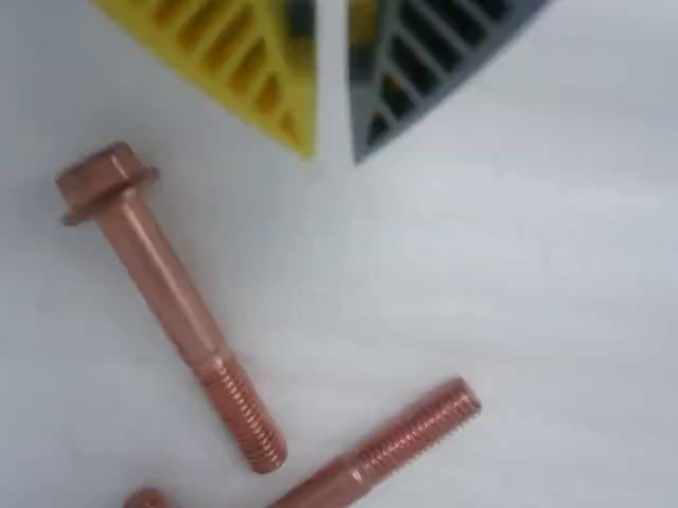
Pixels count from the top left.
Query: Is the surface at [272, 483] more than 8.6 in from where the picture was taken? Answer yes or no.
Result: no
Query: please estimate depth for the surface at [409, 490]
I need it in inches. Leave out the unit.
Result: 6.6
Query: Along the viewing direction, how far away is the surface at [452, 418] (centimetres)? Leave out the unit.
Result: 16.9
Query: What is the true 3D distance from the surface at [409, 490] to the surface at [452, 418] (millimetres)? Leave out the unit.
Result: 29
